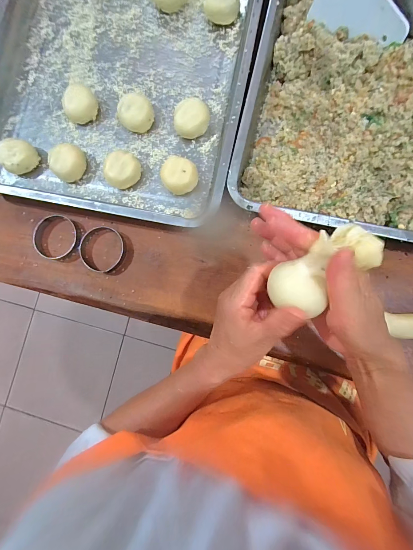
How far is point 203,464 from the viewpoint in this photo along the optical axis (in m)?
0.217

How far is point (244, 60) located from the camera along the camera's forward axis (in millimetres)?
355

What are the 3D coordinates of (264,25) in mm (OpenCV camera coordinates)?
(80, -342, 358)

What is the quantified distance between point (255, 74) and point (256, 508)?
1.527 ft

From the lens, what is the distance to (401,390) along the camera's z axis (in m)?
0.308

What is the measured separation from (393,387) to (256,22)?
19.99 inches

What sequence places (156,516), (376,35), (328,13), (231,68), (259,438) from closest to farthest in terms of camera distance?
(156,516) → (259,438) → (376,35) → (328,13) → (231,68)

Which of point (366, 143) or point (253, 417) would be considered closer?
point (253, 417)

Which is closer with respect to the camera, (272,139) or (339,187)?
(339,187)

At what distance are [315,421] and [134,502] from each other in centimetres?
19.0

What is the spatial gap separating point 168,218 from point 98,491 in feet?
0.990

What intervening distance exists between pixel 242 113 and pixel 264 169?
0.078m

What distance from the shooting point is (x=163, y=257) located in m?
0.375

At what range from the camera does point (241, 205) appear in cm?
33.9

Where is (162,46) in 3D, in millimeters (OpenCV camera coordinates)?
(-67, -351, 401)

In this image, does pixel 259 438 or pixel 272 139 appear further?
pixel 272 139

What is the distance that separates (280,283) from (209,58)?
0.403 metres

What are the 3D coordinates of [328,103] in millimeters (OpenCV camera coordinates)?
(151, -212, 322)

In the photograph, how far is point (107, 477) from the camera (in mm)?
218

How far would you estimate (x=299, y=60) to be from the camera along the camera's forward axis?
14.25 inches

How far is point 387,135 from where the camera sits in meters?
0.301

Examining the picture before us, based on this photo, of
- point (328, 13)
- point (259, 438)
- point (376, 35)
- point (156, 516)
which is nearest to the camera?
point (156, 516)

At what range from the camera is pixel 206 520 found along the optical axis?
172mm
